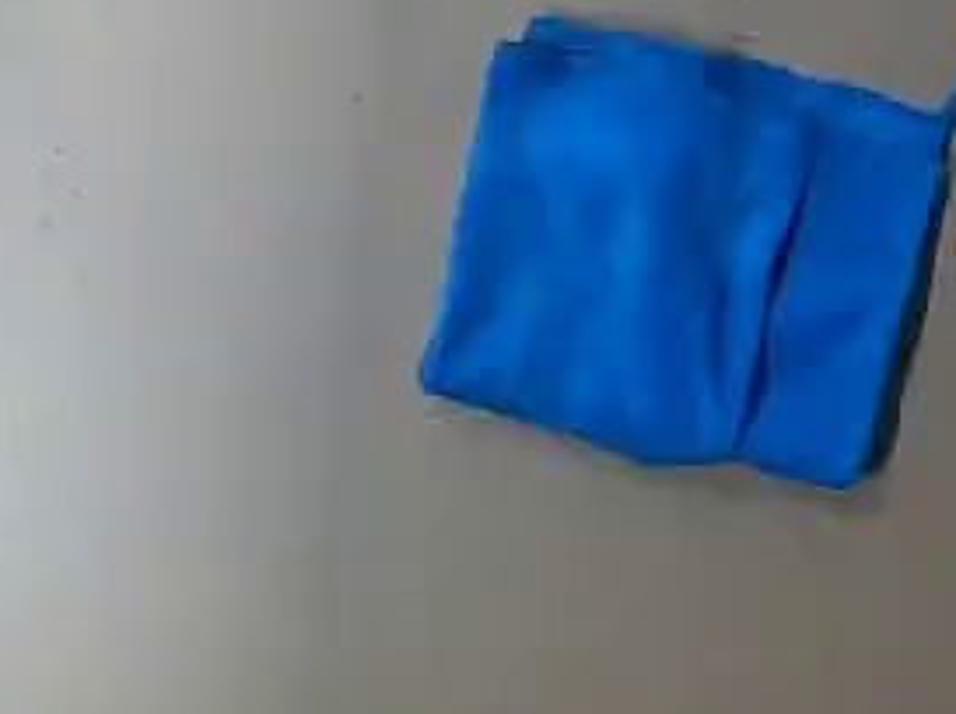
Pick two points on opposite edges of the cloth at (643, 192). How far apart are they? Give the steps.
Real size ~ 17.0 cm
Opposite edges: (469, 153), (927, 256)
Size in the image = sqrt((927 - 469)**2 + (256 - 153)**2) = 469 px
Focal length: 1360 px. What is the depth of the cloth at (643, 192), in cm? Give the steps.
Depth = focal length * real size / size in the image = 1360 * 17.0 / 469 = 49.3 cm
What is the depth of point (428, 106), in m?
0.502
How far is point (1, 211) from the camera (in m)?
0.516
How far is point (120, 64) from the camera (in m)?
0.506
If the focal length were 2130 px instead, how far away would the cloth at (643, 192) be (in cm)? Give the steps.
Depth = focal length * real size / size in the image = 2130 * 17.0 / 469 = 77.2 cm
